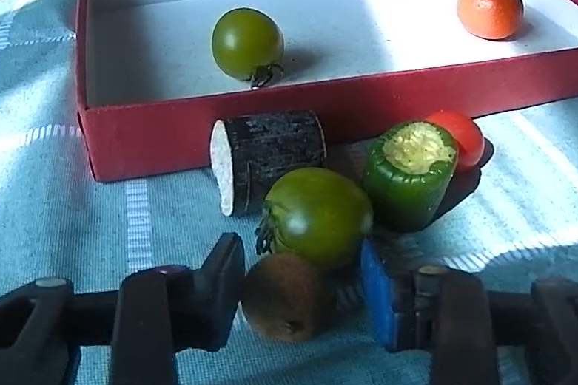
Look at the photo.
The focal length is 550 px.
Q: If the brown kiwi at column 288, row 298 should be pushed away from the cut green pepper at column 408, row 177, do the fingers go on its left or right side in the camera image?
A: Right
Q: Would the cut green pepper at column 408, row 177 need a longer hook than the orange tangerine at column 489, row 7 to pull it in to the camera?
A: No
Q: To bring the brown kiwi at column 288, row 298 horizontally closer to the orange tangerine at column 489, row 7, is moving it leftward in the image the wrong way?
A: Yes
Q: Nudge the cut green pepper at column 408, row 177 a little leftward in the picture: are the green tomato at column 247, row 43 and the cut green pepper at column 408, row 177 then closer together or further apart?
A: Closer together
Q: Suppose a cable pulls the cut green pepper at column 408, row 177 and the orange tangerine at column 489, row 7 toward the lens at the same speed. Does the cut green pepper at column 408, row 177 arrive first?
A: Yes
